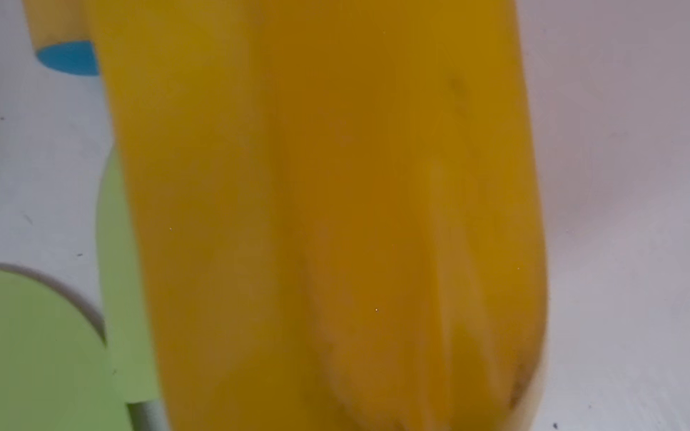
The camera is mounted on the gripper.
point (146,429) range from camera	16.3 centimetres
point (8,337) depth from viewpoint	16.9 centimetres
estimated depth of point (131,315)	15.8 centimetres
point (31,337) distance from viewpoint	16.8 centimetres
